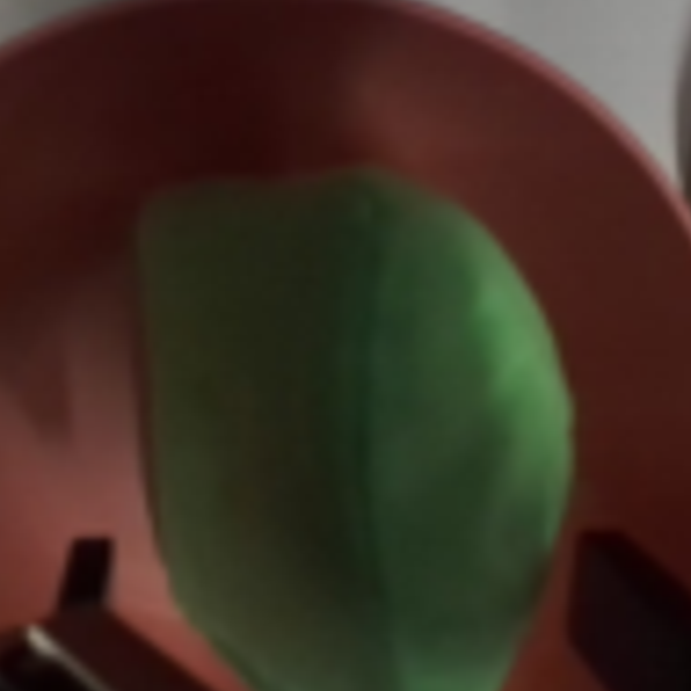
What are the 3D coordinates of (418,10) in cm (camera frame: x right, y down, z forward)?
(1.0, -5.0, 14.1)

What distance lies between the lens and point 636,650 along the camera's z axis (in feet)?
0.432

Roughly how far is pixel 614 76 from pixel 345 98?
8.1 cm

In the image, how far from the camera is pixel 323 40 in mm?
149

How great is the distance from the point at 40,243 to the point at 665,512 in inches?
5.22

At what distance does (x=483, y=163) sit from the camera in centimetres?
17.1

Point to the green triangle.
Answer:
(352, 461)

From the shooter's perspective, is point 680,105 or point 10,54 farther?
point 680,105

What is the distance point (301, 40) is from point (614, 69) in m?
0.095

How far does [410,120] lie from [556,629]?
108 mm

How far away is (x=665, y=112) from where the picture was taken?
22.2 centimetres

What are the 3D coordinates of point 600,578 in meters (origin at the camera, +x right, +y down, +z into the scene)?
(0.038, 0.036, 0.140)

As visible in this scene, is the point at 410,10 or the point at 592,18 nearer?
the point at 410,10

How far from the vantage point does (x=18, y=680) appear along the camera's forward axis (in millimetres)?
94

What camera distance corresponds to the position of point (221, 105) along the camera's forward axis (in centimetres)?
16.4

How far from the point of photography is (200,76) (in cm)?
15.6

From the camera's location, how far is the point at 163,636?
20.5 centimetres

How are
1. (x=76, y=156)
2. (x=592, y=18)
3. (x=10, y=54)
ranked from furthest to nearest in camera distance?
(x=592, y=18) > (x=76, y=156) > (x=10, y=54)
